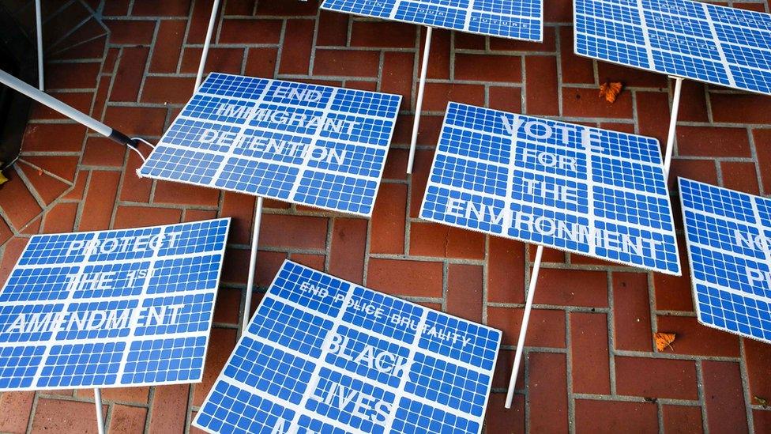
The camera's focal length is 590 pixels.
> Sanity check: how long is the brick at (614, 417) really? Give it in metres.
0.2 m
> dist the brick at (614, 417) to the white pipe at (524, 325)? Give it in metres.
0.3 m
